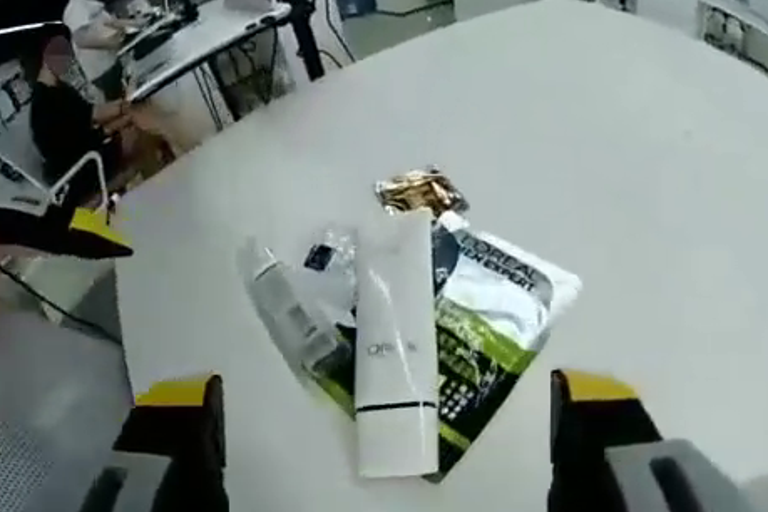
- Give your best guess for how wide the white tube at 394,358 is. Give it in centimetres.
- I'd put it at 4 cm.
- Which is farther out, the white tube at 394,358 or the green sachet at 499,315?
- The green sachet, I'd say.
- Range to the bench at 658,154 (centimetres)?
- 29 cm.
